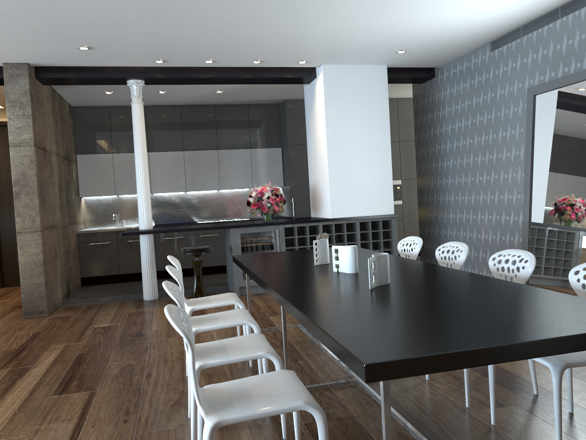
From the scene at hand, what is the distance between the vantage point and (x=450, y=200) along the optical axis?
288 inches

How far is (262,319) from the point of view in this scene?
5.26 metres

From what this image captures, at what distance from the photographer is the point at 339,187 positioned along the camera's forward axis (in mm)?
6888

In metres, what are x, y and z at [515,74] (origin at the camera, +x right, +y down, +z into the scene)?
(2.53, -1.65, 5.77)

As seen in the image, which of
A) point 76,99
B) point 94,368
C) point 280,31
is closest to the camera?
point 94,368

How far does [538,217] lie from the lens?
17.6 feet

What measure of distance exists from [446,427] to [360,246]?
4747mm

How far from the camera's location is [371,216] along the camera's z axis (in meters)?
7.00

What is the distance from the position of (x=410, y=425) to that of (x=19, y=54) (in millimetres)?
5519

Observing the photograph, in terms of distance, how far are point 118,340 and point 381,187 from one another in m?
3.97

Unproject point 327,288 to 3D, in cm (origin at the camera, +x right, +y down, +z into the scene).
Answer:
(19, 38, 280)

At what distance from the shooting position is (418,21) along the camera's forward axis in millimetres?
5280

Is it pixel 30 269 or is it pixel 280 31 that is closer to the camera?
pixel 280 31

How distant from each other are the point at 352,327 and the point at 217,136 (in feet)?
25.0

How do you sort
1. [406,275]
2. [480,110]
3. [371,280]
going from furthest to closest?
1. [480,110]
2. [406,275]
3. [371,280]

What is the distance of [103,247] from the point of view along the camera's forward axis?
834 centimetres

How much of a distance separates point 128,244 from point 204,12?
479 cm

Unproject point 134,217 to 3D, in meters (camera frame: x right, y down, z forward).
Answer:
(-2.88, -0.04, 9.19)

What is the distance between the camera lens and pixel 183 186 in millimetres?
9017

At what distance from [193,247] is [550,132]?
4.29m

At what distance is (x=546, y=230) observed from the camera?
524 cm

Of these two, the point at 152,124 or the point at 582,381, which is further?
the point at 152,124
